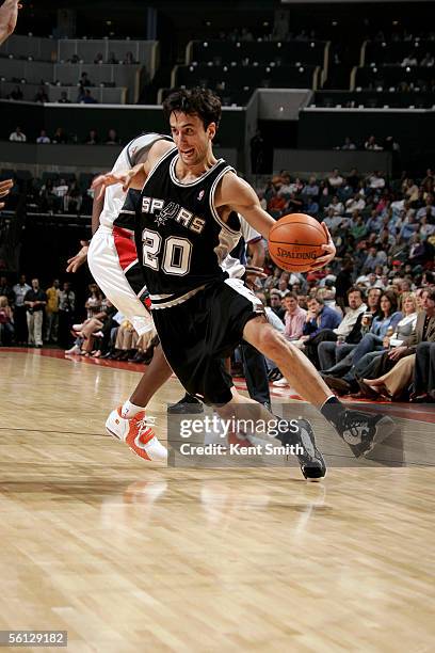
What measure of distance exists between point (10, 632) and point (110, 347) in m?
13.2

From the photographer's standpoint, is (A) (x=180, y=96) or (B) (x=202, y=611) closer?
(B) (x=202, y=611)

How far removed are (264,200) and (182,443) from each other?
51.9 ft

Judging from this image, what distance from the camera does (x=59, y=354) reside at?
15789 mm

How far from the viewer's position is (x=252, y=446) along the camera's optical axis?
5.48m

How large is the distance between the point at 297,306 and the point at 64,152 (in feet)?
51.4

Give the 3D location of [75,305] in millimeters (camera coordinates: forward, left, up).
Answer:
(20438, 3123, 456)

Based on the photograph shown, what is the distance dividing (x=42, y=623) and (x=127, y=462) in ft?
8.91

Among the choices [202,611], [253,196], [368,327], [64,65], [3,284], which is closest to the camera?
[202,611]

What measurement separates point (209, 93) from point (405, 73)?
73.9 feet

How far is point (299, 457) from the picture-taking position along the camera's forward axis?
4516mm

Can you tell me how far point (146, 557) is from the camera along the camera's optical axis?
2941 mm

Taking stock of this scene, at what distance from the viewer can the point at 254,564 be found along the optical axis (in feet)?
9.53

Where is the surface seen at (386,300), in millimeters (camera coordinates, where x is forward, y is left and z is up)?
(10203, -1851, 286)

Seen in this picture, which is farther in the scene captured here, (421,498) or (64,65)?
(64,65)

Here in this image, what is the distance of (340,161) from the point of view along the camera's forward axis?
2339 centimetres

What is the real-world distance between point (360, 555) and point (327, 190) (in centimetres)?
1879

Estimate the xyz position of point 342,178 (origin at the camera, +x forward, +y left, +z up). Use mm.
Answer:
(21984, -2957, 3486)

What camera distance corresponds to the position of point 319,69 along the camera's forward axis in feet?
86.8

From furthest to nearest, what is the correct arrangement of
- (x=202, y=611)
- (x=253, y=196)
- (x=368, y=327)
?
(x=368, y=327) → (x=253, y=196) → (x=202, y=611)

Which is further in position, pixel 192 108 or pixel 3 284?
pixel 3 284

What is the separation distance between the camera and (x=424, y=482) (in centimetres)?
465

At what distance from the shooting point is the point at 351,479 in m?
4.65
